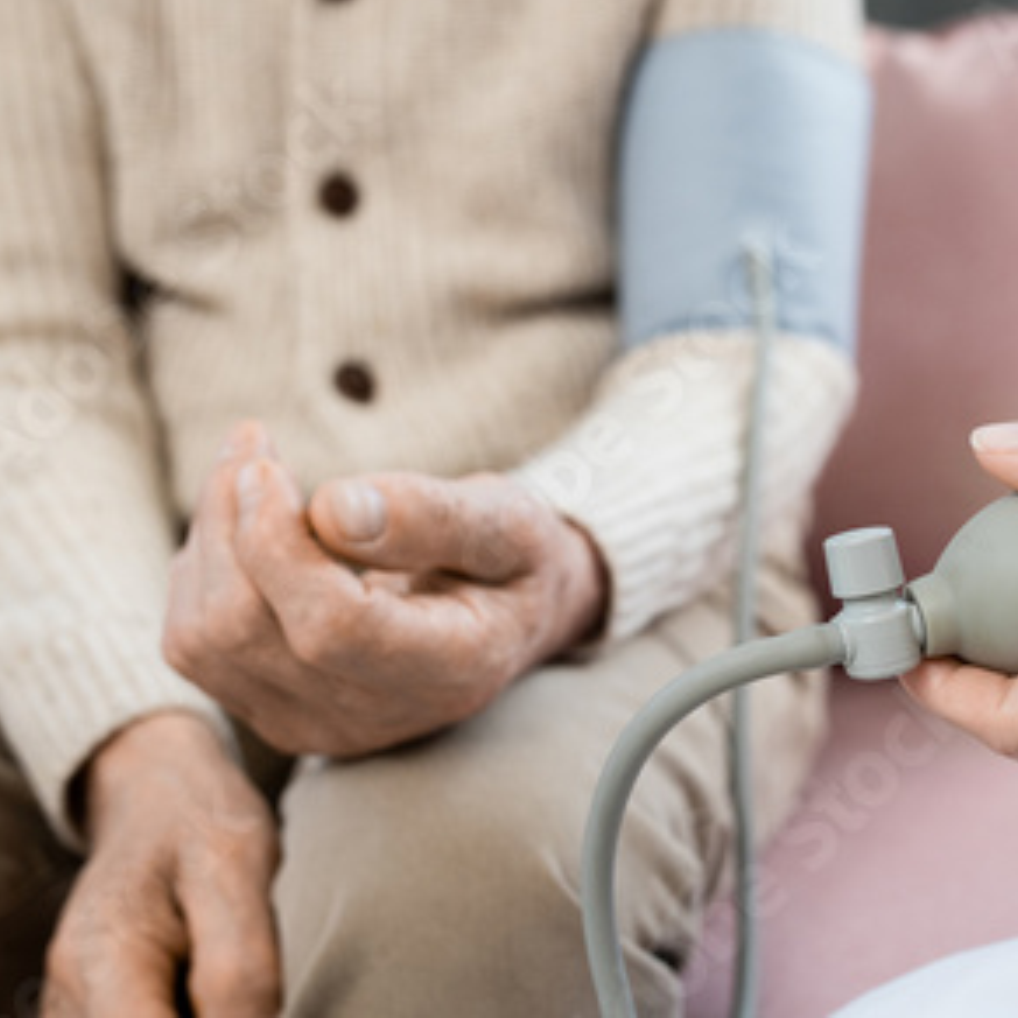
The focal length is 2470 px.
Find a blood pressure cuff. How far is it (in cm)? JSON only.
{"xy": [743, 183], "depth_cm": 111.0}
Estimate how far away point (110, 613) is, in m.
1.08
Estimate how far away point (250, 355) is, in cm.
117.7
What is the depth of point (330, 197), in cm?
115.1
